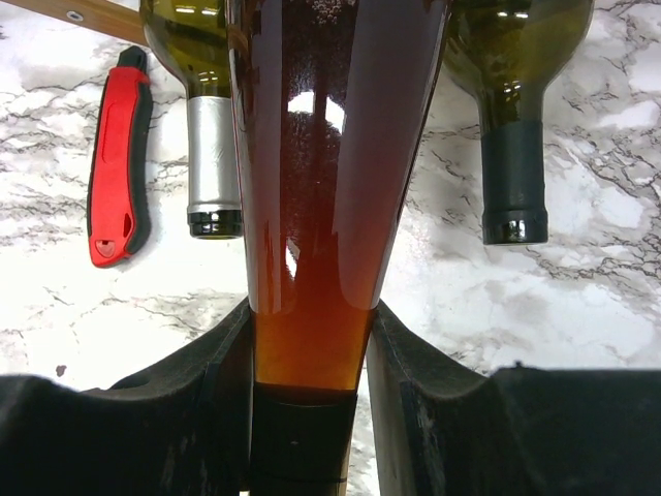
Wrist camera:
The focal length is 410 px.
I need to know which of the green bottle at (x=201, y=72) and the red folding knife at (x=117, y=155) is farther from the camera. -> the red folding knife
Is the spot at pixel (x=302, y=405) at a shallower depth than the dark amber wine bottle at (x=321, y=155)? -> no
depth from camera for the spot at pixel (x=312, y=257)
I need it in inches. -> 4.3 inches
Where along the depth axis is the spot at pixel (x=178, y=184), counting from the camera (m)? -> 0.293 meters
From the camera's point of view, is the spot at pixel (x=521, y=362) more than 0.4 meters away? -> no
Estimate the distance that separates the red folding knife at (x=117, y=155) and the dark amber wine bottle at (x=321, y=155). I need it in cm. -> 23.3 centimeters
